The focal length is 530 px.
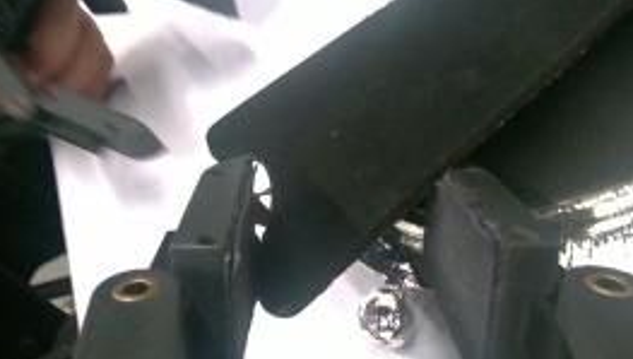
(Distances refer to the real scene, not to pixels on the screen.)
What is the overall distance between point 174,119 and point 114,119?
2.26 inches

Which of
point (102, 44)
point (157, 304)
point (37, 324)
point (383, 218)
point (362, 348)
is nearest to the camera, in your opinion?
point (157, 304)

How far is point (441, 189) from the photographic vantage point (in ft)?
0.299

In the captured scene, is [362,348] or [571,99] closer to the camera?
[571,99]

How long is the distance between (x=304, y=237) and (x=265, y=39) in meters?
0.141

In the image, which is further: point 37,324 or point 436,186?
point 37,324

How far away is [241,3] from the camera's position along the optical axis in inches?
9.80

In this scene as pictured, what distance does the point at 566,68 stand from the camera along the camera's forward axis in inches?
3.98

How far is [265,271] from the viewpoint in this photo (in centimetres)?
9.7

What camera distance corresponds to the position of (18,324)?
434 mm

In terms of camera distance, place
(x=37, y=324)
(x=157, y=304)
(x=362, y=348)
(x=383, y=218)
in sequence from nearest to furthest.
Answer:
(x=157, y=304), (x=383, y=218), (x=362, y=348), (x=37, y=324)

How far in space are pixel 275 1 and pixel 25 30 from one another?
0.357 feet

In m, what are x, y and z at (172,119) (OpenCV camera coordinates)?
(-0.066, -0.027, 0.235)

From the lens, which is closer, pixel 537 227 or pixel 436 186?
pixel 537 227

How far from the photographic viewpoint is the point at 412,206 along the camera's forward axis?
94 mm

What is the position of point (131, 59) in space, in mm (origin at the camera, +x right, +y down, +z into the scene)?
(-109, -71, 301)

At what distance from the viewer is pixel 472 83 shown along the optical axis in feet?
0.354

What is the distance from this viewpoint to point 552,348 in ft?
0.222

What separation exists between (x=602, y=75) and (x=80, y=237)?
21.5cm

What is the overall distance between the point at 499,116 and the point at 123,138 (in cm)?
12.4

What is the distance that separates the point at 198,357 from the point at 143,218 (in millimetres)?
144

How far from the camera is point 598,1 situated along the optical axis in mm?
103

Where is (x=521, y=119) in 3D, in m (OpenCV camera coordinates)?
(0.041, -0.012, 0.106)
